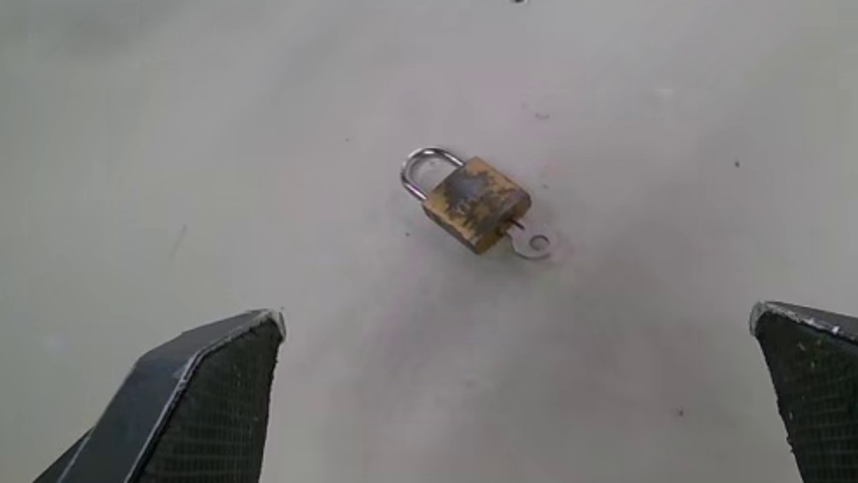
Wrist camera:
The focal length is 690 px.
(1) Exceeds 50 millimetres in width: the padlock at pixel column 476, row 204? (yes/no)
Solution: No
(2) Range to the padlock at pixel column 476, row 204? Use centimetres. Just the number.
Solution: 20.2
